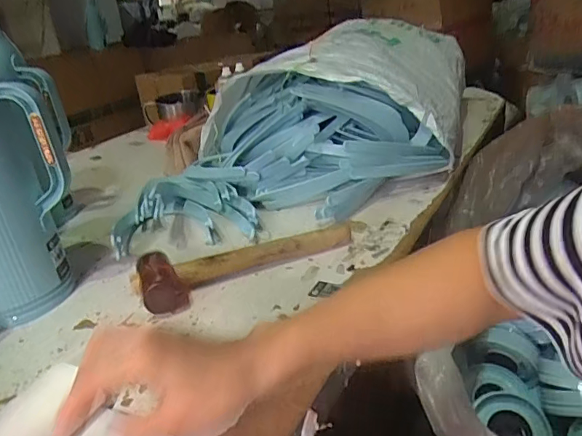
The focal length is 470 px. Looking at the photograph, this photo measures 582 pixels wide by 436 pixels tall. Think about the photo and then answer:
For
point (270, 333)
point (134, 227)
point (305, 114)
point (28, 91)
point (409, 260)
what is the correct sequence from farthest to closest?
point (305, 114)
point (134, 227)
point (28, 91)
point (409, 260)
point (270, 333)

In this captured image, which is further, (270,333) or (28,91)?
(28,91)

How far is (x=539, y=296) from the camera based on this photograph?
33.2 centimetres

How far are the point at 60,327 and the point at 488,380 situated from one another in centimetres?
75.1

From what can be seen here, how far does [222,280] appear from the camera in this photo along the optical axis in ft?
1.891

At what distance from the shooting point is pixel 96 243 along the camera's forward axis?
2.405ft

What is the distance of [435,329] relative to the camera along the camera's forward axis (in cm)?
37.1

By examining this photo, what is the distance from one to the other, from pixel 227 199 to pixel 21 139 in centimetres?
31.0

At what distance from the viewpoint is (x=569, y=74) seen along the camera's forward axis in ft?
5.458

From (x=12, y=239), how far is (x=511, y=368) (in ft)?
2.804

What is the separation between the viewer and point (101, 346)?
1.066 ft

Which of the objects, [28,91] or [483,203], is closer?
[28,91]

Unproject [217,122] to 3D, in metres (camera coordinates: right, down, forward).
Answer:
(-0.140, -0.183, 0.898)

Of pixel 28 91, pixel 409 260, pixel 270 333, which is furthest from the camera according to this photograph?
pixel 28 91

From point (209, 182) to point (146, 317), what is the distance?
0.361 metres

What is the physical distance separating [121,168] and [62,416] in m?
0.890

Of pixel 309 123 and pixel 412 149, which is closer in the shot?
pixel 412 149

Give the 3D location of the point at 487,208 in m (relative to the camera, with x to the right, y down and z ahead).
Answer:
(0.365, -0.017, 0.873)

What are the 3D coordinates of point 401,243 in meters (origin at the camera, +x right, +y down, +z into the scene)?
(0.150, 0.035, 0.634)

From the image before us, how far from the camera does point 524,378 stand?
35.18 inches

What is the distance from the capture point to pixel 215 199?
2.634 ft

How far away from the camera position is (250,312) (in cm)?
52.5

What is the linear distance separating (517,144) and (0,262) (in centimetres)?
87.9
